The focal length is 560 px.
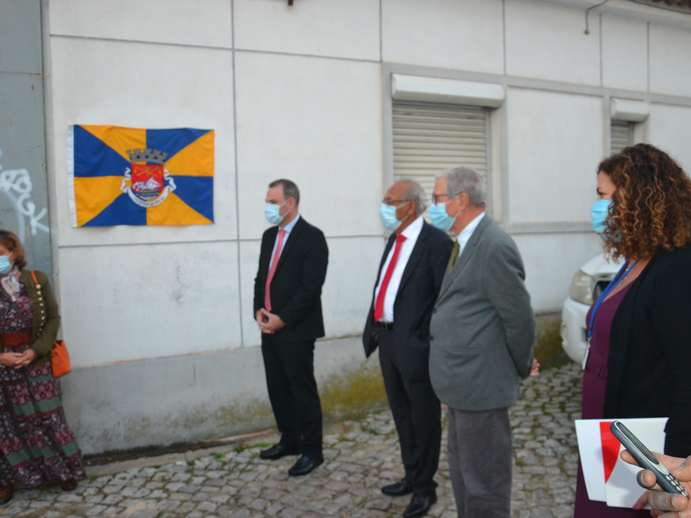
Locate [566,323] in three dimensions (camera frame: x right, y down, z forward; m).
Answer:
(2.13, 0.63, 5.48)

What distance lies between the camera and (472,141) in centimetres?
678

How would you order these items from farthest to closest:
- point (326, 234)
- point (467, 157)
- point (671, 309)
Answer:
point (467, 157), point (326, 234), point (671, 309)

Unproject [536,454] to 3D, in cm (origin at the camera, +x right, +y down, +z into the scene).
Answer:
(152, 155, 450)

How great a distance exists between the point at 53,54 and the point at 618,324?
180 inches

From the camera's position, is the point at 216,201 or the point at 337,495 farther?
the point at 216,201

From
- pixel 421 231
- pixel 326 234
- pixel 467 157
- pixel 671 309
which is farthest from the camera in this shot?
pixel 467 157

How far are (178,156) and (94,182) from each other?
0.74m

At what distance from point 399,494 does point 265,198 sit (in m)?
2.70

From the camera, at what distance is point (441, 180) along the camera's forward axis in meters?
3.13

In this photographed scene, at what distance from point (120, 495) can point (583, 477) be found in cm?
328

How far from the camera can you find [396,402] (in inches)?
146

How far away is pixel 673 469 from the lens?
3.90 feet

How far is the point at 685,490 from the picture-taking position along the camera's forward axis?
1.13 m

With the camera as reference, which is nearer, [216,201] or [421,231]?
[421,231]

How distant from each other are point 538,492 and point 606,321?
2.22 metres

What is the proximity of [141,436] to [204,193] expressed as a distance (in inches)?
86.9

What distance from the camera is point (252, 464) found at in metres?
4.49

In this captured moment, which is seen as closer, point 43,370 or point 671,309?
point 671,309

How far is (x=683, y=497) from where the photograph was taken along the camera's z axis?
1040 millimetres

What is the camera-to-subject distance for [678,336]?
187 centimetres

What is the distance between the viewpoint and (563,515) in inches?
140

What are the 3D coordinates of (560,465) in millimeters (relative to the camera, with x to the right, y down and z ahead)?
(1627, 1563, 4282)
